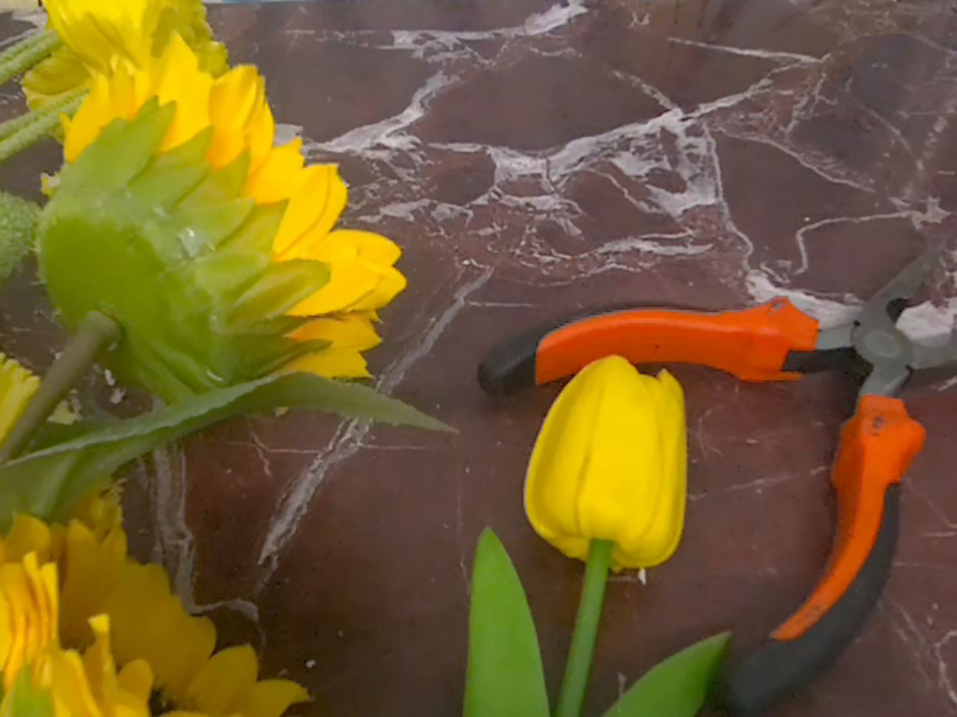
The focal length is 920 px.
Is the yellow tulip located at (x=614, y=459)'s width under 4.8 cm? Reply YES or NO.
YES
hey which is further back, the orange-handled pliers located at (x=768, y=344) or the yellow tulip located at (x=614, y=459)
It would be the orange-handled pliers.
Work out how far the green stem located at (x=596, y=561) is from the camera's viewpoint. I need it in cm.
Close to 20.3 cm.
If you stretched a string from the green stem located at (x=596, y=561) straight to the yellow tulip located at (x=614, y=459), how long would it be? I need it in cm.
Around 2.1 cm, point to point.
